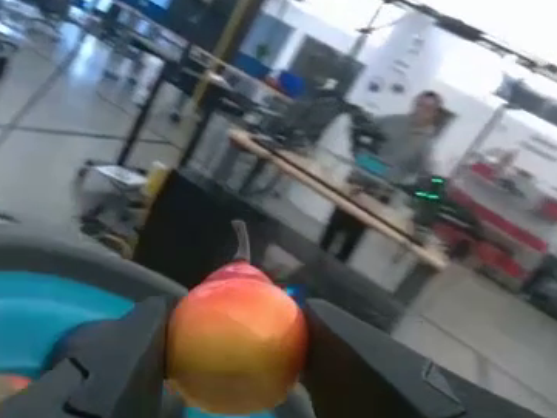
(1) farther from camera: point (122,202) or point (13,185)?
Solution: Point (122,202).
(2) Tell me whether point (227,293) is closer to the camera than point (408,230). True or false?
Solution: True.
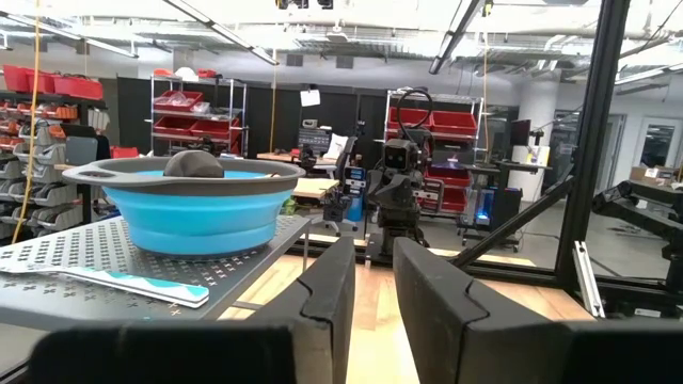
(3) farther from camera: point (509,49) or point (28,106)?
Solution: Point (509,49).
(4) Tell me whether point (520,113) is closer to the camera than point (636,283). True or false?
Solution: False.
